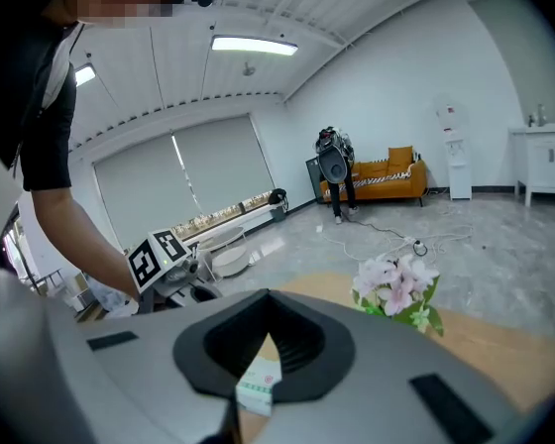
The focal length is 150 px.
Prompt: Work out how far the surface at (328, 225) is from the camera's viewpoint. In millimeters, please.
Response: 2149 millimeters

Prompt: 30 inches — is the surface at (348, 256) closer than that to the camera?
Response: no

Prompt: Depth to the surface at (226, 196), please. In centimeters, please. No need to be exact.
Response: 300 centimeters

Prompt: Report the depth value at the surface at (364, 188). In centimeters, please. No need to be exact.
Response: 213 centimeters

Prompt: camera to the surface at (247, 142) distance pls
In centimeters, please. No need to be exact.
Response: 308 centimeters

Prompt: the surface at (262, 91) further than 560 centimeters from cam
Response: no

